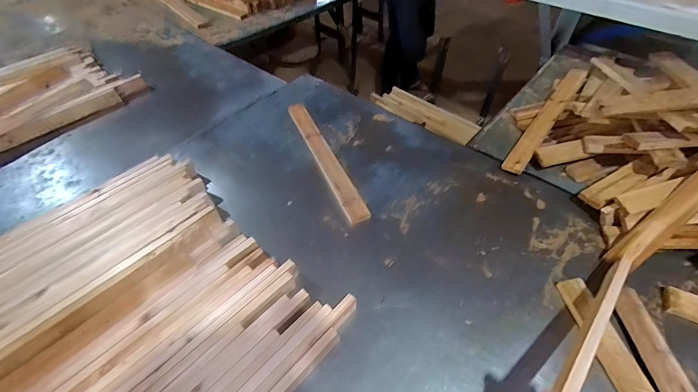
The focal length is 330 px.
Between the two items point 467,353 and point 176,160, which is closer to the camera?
point 467,353

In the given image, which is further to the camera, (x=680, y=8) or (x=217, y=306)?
(x=680, y=8)

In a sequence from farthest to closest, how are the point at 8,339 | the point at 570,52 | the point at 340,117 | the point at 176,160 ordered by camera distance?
the point at 570,52 → the point at 340,117 → the point at 176,160 → the point at 8,339

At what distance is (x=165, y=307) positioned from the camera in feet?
2.021

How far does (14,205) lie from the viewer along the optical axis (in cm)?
94.7

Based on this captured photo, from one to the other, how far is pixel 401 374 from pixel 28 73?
1550mm

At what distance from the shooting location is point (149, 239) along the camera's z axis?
0.666 metres

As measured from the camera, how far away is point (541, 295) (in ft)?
2.142

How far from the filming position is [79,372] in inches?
21.43

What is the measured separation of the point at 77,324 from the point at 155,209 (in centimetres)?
28.2

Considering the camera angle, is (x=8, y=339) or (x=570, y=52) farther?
(x=570, y=52)

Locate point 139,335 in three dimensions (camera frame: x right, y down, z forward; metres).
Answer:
(-0.376, 0.250, 0.584)

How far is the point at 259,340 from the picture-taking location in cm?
56.8

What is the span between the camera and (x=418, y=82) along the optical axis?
7.677ft

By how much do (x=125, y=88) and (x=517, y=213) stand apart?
1365mm

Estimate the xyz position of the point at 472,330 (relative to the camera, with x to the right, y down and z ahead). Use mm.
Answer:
(233, 254, 616)

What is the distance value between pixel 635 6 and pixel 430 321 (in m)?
1.245

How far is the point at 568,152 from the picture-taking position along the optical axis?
86.7 centimetres

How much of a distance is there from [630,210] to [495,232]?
0.285m

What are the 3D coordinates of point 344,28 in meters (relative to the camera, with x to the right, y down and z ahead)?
(-0.032, -1.146, 2.229)

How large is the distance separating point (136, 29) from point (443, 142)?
1.478 meters

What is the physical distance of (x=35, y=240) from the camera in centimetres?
72.9

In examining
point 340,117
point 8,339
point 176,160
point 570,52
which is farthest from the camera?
point 570,52
